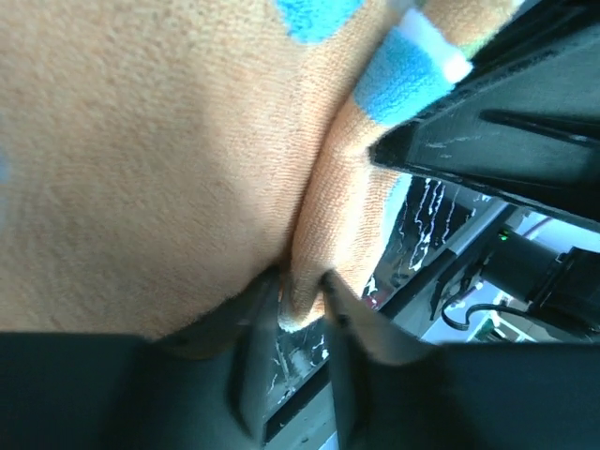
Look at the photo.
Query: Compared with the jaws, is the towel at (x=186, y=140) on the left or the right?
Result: left
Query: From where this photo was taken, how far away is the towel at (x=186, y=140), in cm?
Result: 9.5 centimeters
